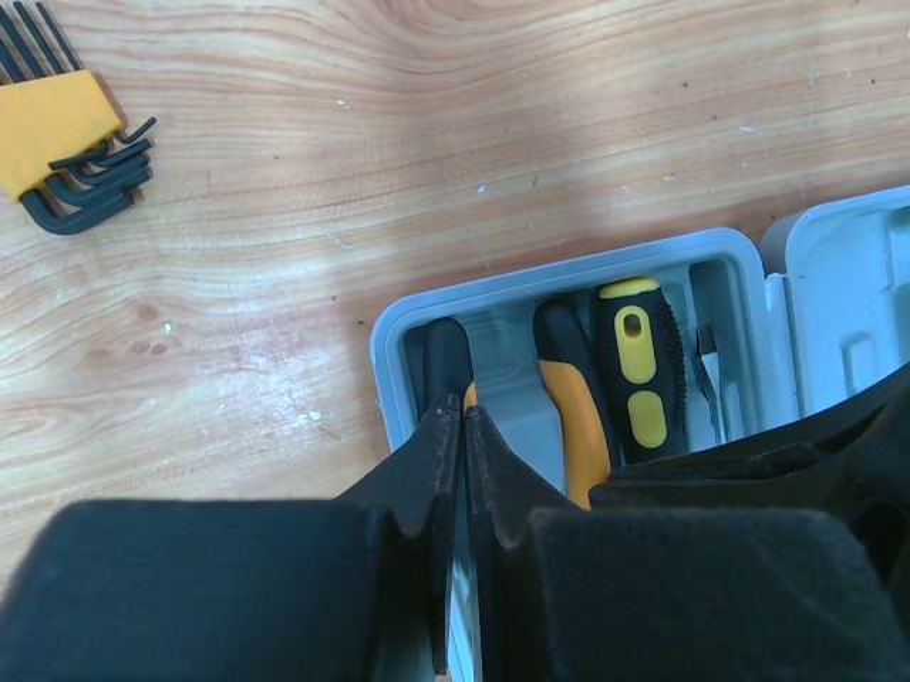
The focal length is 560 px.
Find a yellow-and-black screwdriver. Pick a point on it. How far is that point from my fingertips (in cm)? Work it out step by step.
Where the fingertips would meet: pixel (460, 415), depth: about 14.9 cm
Yellow-and-black screwdriver: pixel (636, 333), depth: about 16.2 cm
Forward = object depth - fingertip depth = 16.2 - 14.9 = 1.3 cm
Right of the fingertips: about 5.1 cm
Down from the fingertips: about -2.2 cm
Distance = sqrt(forward^2 + right^2 + down^2) = sqrt(1.3^2 + 5.1^2 + (-2.2)^2) = 5.7 cm
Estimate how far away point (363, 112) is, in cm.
16.7
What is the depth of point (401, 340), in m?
0.155
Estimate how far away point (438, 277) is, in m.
0.177
